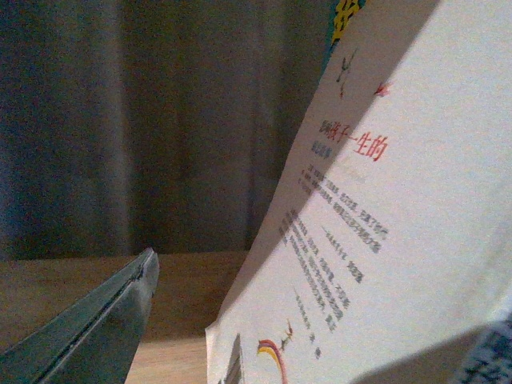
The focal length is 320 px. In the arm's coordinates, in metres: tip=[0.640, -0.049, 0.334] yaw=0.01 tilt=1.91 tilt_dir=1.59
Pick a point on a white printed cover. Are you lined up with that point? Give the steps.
White printed cover: at (384, 200)
Spot straight below the gripper: (279, 346)
Gap right in the image: about 0.025 m
Gap up in the image: about -0.014 m (as if seen from straight overhead; perspective puts the point's pixel above the landing spot)
Image right, in the arm's axes = (cos(yaw), sin(yaw)) = (cos(0.01), sin(0.01)) = (1.000, 0.010)
Image up, in the arm's axes = (-sin(yaw), cos(yaw)) = (-0.010, 1.000)
Move = gap right * image right + gap up * image up = 0.025 * (1.000, 0.010) + (-0.014) * (-0.010, 1.000) = (0.025, -0.014) m
New position = tip + move = (0.640, -0.049) + (0.025, -0.014) = (0.665, -0.063) m
Length of the move = sqrt(0.025^2 + (-0.014)^2) = 0.029 m
Lined up (within 0.02 m)? 0.029 >= 0.02, so no
